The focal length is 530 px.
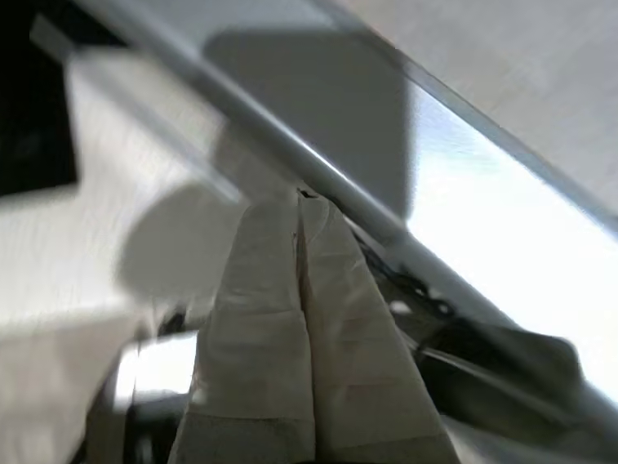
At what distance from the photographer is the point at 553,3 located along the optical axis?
39.3 centimetres

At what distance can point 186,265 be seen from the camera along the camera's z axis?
1.263 ft

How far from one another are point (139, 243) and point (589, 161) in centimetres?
32.5

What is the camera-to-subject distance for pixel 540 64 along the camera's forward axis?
0.39 m

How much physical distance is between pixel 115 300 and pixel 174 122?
14.2cm

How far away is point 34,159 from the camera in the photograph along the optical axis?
39.0 cm

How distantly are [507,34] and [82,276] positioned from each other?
0.36 meters

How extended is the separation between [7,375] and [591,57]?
1.28 meters

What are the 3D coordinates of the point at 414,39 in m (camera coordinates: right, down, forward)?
(0.074, -0.139, 0.393)

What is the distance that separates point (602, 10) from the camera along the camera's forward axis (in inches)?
15.46

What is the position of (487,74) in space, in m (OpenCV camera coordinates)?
(0.125, -0.111, 0.391)

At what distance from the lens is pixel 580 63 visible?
1.283ft

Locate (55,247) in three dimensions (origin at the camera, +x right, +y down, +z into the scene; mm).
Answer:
(-197, 12, 387)

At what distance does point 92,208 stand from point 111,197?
0.02m

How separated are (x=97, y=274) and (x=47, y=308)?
4.9 centimetres

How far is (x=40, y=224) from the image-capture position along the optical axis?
1.273ft

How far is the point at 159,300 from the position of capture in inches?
14.49

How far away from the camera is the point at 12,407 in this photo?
1.16 meters
